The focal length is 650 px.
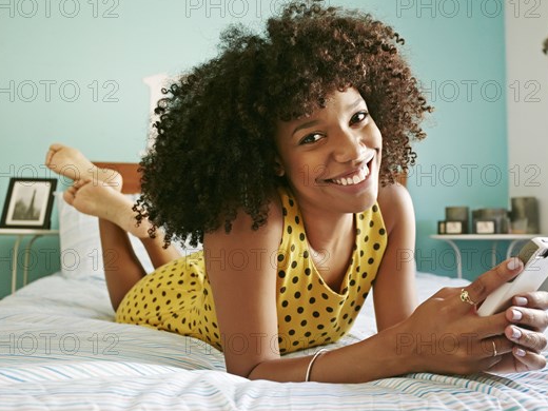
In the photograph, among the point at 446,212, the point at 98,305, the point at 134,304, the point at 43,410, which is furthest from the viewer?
the point at 446,212

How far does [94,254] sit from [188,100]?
1743mm

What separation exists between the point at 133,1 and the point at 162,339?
2651 mm

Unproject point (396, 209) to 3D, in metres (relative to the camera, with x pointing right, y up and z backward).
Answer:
(0.24, -0.01, -1.27)

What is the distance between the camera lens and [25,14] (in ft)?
10.9

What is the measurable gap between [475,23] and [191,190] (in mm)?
3050

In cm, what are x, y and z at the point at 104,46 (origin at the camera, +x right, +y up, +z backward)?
(-88, 83, -341)

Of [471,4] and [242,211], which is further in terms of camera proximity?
[471,4]

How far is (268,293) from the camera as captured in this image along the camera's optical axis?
0.99 metres

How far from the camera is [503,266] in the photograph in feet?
2.43

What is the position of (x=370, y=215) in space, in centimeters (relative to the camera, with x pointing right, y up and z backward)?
(18, -2, -122)

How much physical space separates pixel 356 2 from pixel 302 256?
112 inches

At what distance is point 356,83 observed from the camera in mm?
1124

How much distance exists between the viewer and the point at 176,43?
3.49 m

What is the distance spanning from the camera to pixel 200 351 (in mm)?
1192

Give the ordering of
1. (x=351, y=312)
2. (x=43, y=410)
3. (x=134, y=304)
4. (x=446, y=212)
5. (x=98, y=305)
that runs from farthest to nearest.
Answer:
(x=446, y=212) → (x=98, y=305) → (x=134, y=304) → (x=351, y=312) → (x=43, y=410)

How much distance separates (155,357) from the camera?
3.38 ft

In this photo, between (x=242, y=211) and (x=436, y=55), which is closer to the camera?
(x=242, y=211)

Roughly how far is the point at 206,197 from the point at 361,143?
27cm

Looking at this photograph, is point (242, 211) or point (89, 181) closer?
point (242, 211)

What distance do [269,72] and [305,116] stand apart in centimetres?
11

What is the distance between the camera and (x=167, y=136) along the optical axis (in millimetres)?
1185

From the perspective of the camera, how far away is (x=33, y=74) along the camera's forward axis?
10.9 feet
